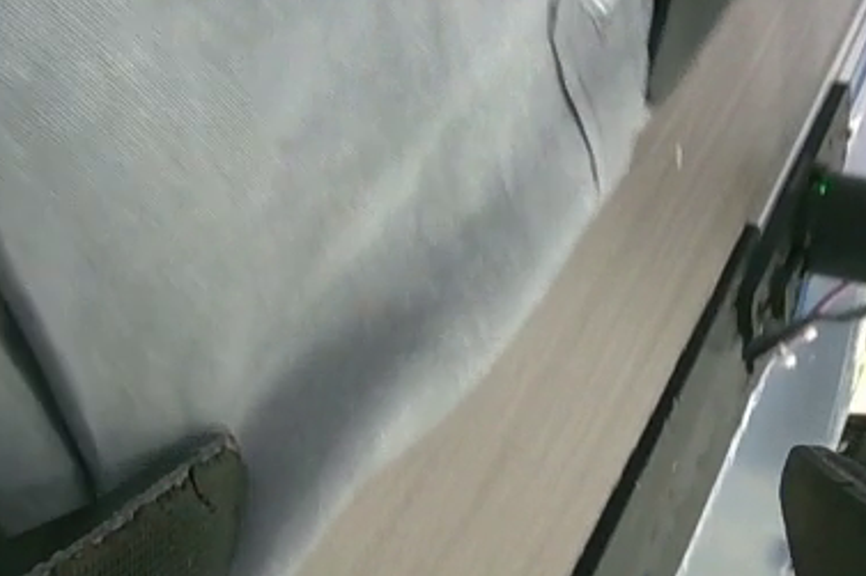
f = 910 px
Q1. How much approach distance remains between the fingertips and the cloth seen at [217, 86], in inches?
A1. 1.2

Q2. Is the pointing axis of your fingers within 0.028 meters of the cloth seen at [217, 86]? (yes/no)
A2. No.

